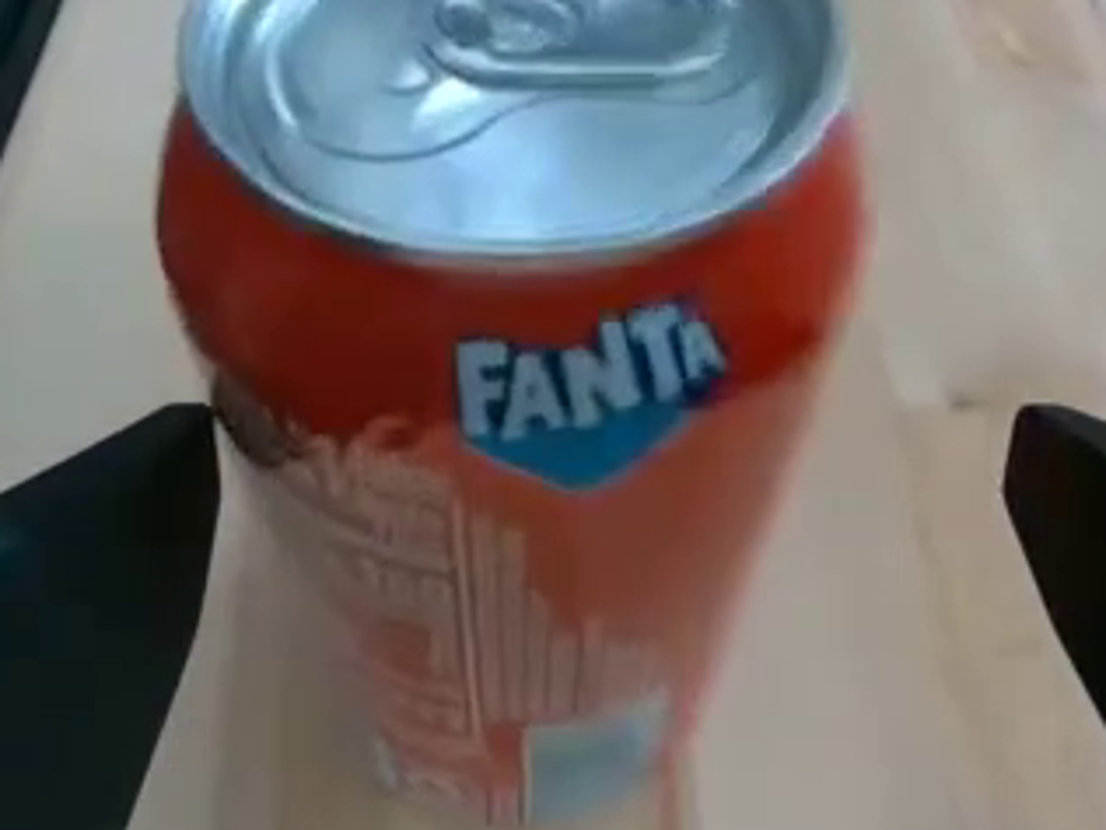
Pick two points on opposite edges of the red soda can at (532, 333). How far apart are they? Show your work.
Real size ≈ 5.2 cm
Opposite edges: (171, 281), (818, 374)
Size in the image = √((818 - 171)² + (374 - 281)²) = 654 px
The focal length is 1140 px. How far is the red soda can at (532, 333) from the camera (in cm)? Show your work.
Depth = focal length · real size / size in the image = 1140 · 5.2 / 654 = 9.1 cm
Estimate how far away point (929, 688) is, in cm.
18.0
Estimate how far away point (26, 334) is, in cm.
22.4
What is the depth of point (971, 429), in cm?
21.1
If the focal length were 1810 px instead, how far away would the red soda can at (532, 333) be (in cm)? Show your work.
Depth = focal length · real size / size in the image = 1810 · 5.2 / 654 = 14.4 cm
